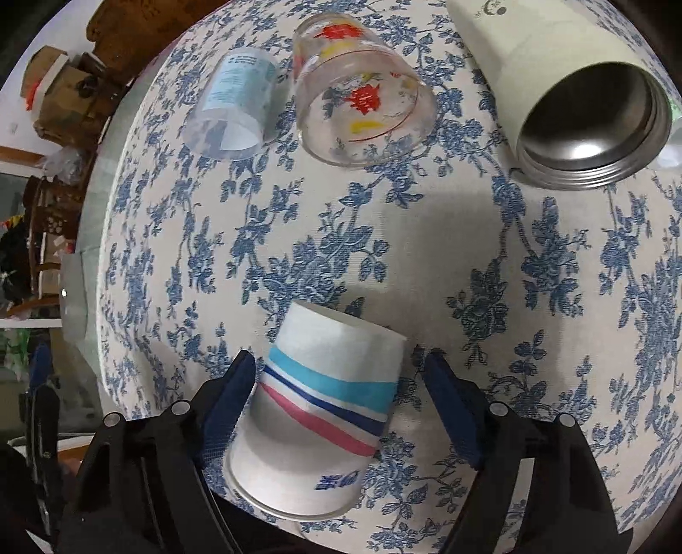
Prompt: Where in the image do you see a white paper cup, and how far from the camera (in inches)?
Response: (324, 409), 3.3 inches

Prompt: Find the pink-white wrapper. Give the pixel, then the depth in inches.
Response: pink-white wrapper not visible

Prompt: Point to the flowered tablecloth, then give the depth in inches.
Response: (426, 239), 4.9 inches

